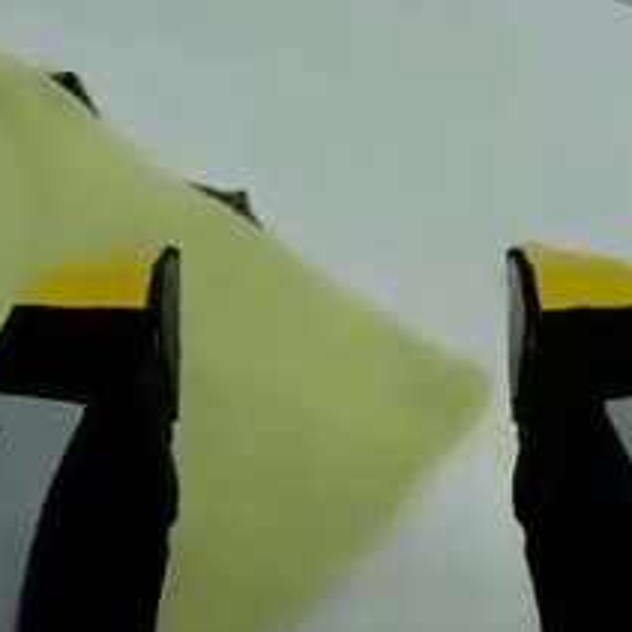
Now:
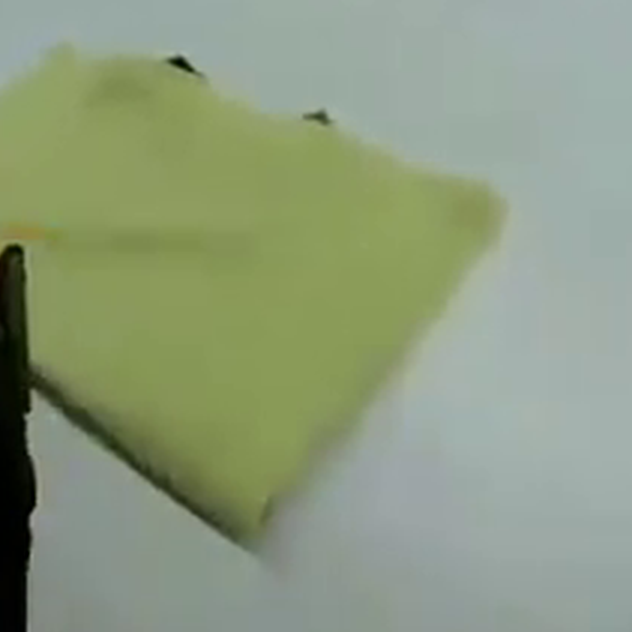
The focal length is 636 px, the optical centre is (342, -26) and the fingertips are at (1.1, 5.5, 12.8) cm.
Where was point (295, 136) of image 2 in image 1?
[203, 220]
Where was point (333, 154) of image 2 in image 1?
[258, 265]
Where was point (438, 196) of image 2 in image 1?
[396, 361]
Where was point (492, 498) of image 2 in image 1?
out of view
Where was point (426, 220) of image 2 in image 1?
[379, 393]
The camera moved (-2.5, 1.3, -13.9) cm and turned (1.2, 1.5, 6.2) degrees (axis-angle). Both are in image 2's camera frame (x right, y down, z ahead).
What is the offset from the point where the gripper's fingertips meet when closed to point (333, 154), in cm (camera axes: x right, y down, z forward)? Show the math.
Match in image 1: (258, 265)
Lens distortion: too large to triangulate
Depth by eye ≈ 35.0 cm
Right of the camera ≈ -0.5 cm
Down from the camera ≈ 10.2 cm
From the fingertips = (right, down, depth) - fingertips = (-0.5, 10.2, 35.0) - (1.1, 5.5, 12.8) = (-1.6, 4.7, 22.2) cm
Between the fingers? no
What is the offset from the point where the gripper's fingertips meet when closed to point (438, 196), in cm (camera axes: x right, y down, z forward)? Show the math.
Match in image 1: (396, 361)
Lens distortion: too large to triangulate
Depth by eye ≈ 31.3 cm
Right of the camera ≈ 5.0 cm
Down from the camera ≈ 11.5 cm
From the fingertips = (right, down, depth) - fingertips = (5.0, 11.5, 31.3) - (1.1, 5.5, 12.8) = (3.9, 6.0, 18.5) cm
Between the fingers? no
